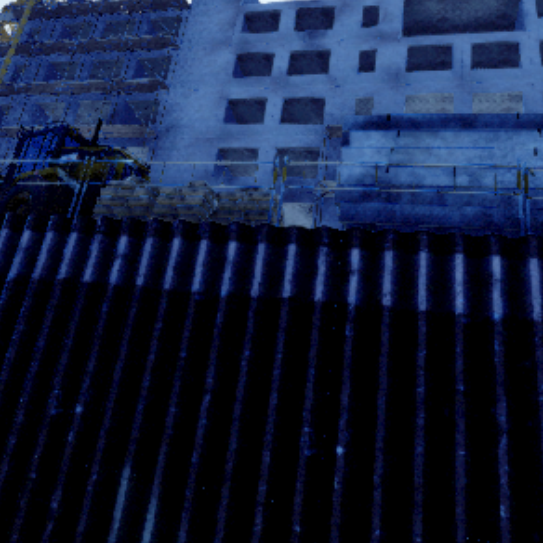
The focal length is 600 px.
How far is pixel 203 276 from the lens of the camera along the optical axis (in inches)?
386

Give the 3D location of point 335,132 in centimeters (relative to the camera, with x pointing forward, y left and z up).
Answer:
(3678, -398, 888)

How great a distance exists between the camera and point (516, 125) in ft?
36.0

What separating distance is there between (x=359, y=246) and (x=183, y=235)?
2979 mm

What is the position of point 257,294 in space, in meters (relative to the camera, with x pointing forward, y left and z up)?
(9.48, 0.24, -0.29)

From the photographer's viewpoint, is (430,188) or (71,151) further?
(71,151)

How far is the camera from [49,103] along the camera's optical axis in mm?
43927

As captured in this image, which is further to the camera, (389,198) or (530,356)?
(389,198)

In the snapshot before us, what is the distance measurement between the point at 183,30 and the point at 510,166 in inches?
1546

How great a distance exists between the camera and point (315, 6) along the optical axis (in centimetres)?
4158

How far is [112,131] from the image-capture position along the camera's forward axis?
4008cm

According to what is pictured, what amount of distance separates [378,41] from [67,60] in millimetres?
24389

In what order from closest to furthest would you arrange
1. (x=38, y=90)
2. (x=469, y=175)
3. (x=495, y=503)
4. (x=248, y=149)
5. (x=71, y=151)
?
(x=495, y=503) < (x=469, y=175) < (x=71, y=151) < (x=248, y=149) < (x=38, y=90)

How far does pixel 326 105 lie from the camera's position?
1517 inches

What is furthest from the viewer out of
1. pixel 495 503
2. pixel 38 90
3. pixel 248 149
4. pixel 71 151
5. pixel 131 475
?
pixel 38 90

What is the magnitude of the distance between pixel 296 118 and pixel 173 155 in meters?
9.59

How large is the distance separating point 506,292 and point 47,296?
24.4 ft

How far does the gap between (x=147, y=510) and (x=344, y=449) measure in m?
2.87

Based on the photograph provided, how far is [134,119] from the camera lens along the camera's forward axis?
44762 millimetres

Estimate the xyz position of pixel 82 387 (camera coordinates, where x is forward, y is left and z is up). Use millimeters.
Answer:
(9554, 2986, -1749)

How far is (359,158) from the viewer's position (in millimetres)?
10684

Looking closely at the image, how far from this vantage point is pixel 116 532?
28.7 ft

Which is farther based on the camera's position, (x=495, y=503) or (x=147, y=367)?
(x=147, y=367)
